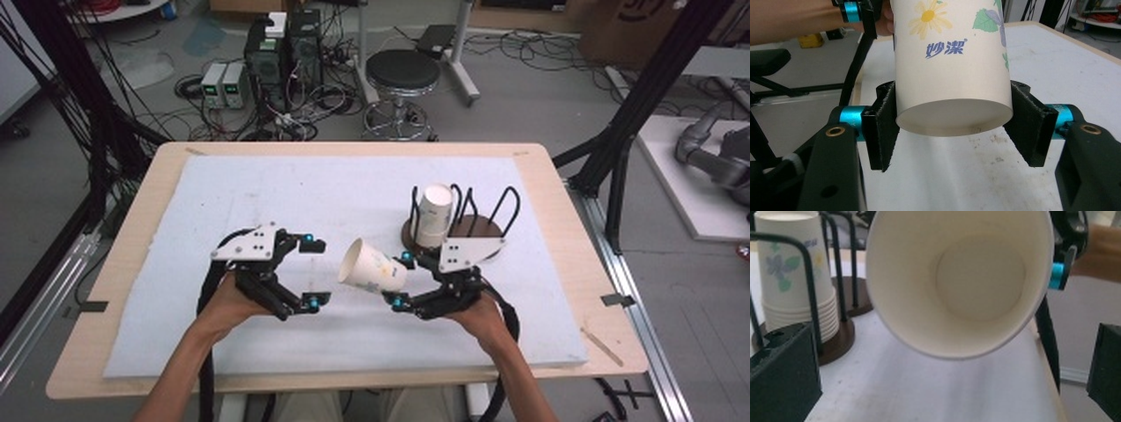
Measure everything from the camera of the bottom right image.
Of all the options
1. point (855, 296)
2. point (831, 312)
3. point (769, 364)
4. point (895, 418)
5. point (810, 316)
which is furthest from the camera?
point (855, 296)

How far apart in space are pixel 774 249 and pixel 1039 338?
12.20 inches

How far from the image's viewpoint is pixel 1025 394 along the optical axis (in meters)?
0.29

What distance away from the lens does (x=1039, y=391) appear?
0.30 meters

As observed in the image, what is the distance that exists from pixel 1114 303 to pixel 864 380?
6.258ft

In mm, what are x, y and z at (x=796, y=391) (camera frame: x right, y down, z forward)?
(-37, 20, 79)

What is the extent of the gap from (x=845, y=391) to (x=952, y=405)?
99mm

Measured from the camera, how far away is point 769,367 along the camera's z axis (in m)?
0.07

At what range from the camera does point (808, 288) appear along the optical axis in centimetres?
26.5

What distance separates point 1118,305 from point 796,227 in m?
1.95

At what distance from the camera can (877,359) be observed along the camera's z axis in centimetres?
32.2

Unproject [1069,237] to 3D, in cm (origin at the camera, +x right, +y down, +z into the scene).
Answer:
(9.4, -5.5, 22.1)

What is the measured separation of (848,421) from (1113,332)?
215 mm

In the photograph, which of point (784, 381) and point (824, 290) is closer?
point (784, 381)

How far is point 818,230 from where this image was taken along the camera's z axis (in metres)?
0.28

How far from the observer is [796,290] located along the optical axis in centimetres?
27.7

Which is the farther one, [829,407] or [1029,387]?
[1029,387]

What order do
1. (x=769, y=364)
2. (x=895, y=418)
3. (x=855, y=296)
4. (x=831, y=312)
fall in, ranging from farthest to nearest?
(x=855, y=296) > (x=831, y=312) > (x=895, y=418) > (x=769, y=364)

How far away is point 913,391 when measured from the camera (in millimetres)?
284

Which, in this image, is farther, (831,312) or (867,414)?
(831,312)

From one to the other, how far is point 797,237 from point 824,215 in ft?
0.19

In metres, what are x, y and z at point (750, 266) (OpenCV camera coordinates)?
(-0.308, -0.082, 0.504)

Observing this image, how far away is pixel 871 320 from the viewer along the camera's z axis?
0.39 meters
